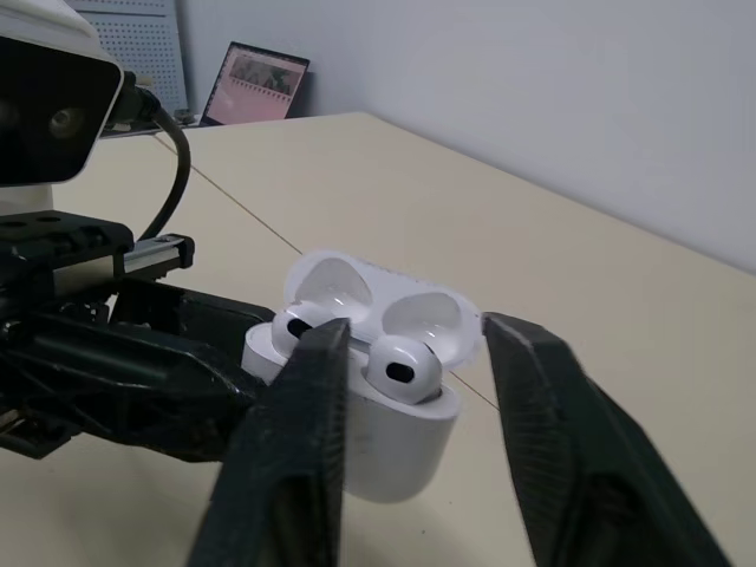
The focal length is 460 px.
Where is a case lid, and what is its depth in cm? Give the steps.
Pixel: (384, 301)
Edge pixels: (287, 275), (481, 340)
Size in pixels = sqrt((481 - 287)**2 + (340 - 275)**2) = 205 px
Real size ~ 4.9 cm
Distance from the camera = focal length * real size / size in pixels = 460 * 4.9 / 205 = 11.0 cm
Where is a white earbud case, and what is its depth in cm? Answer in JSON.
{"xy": [397, 440], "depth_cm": 9.5}
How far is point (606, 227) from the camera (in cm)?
56.3
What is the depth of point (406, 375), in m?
0.09
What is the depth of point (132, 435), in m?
0.09
